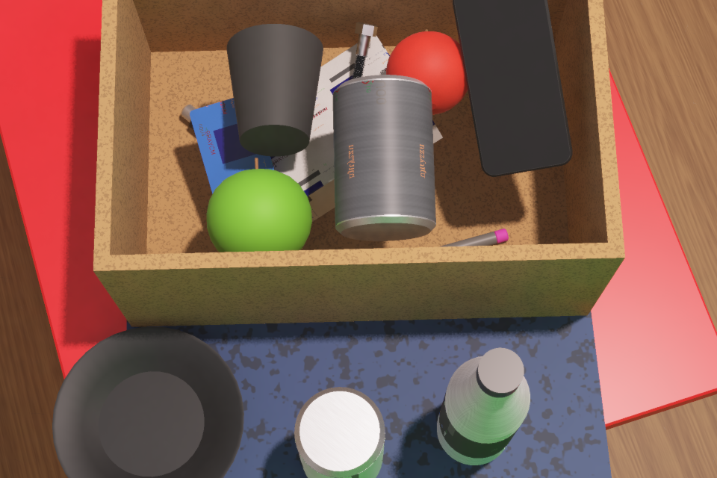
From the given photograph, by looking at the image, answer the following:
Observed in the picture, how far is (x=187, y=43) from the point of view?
119.1 cm

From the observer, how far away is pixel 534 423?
111.0 centimetres

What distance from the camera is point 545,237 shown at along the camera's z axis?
3.784 feet

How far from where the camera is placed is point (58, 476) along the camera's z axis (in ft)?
5.683

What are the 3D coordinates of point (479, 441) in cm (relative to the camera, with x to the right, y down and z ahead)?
(8.7, 14.7, 98.6)

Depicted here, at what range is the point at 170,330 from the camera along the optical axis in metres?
1.112

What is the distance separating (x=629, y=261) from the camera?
1.151 metres

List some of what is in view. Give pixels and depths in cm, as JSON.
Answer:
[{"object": "plate", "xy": [149, 409], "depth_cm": 111.0}, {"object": "cup", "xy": [274, 87], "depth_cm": 103.2}]

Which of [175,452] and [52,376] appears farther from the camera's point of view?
[52,376]

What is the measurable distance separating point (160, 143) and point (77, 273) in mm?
133

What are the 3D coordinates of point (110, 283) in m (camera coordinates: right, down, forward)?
(-0.183, 0.033, 1.005)

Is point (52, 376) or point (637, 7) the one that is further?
point (637, 7)

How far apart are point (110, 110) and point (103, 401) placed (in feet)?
0.824

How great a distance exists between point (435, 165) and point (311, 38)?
0.180 metres

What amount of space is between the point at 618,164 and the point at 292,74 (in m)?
0.314

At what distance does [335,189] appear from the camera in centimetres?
99.8

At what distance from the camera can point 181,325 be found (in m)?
1.133
